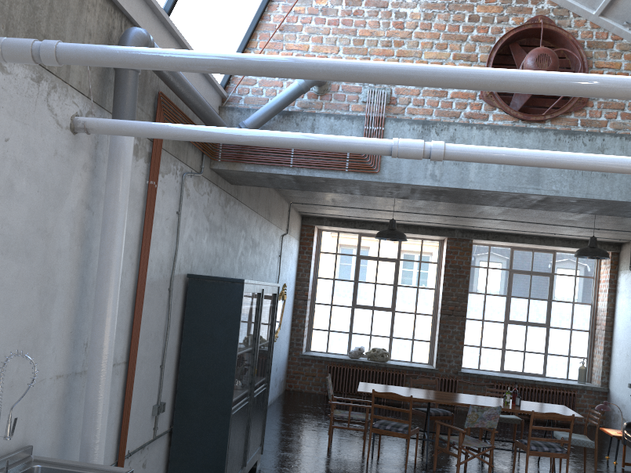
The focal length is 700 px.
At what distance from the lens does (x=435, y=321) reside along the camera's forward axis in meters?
15.8

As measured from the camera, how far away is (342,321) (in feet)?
52.8

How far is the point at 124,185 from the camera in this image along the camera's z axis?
14.2ft

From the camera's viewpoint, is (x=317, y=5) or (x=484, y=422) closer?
(x=317, y=5)

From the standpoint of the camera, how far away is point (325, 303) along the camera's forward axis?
16173 millimetres

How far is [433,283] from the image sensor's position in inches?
629

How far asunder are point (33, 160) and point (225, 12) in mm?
3481

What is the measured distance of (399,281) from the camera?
16069mm

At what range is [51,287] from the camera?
401 centimetres

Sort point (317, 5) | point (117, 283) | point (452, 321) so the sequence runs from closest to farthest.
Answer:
point (117, 283) < point (317, 5) < point (452, 321)

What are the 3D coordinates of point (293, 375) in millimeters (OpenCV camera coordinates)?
(-487, 3088, 15325)

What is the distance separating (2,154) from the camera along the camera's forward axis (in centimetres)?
340

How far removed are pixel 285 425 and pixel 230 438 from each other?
15.7 feet

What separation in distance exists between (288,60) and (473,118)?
4847mm

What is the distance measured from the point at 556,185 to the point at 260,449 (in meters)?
4.75

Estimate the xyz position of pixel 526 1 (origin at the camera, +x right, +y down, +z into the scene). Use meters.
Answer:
(2.16, -2.41, 7.25)

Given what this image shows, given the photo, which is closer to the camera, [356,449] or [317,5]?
[317,5]

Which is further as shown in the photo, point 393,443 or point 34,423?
point 393,443

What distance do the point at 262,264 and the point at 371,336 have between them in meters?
5.69

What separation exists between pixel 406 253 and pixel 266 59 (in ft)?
44.8

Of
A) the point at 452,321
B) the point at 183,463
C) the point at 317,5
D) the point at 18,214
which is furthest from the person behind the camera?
the point at 452,321

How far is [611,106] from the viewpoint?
7075 millimetres

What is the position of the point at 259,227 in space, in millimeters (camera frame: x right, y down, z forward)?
(-848, -134, 10426)
